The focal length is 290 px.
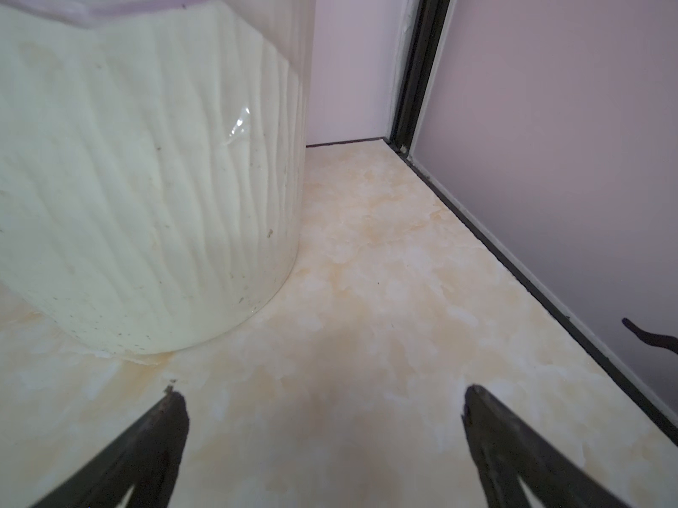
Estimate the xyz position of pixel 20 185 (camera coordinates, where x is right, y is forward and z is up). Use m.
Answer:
(-0.112, 0.093, 0.022)

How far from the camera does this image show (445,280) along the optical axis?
0.904ft

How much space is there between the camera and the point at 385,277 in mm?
271

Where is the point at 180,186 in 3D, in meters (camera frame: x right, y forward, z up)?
(-0.069, 0.119, 0.028)

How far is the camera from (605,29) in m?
0.240

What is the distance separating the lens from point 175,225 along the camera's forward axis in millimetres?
130

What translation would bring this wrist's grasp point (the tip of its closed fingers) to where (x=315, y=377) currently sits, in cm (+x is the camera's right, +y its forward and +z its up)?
(-1.1, 10.8, -3.5)

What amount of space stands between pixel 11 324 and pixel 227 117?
0.247 meters

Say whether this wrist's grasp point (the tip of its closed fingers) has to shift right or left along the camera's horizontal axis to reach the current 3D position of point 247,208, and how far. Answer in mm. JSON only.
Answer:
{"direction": "left", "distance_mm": 45}

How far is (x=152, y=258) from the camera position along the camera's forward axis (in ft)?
0.444

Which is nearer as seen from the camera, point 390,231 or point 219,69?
point 219,69

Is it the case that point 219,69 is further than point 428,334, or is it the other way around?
point 428,334

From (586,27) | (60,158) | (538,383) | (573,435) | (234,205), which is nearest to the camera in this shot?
(60,158)

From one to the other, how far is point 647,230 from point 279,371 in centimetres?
31.4

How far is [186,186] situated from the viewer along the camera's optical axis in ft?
0.395

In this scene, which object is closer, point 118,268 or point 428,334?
point 118,268

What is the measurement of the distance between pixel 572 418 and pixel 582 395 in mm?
21

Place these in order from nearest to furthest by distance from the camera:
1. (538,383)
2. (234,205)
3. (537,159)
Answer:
(234,205) → (538,383) → (537,159)

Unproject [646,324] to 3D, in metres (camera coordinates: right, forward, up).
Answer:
(0.264, 0.264, -0.056)

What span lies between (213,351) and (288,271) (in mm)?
84

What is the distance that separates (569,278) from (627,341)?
0.065 metres

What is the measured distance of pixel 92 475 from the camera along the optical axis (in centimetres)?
6.2

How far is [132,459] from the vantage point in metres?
0.069

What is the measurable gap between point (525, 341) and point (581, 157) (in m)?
0.174

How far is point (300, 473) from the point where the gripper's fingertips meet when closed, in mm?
103

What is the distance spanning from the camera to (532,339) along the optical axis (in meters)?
0.241

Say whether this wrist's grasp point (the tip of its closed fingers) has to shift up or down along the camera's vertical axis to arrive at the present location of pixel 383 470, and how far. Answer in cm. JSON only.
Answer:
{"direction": "down", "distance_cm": 7.2}
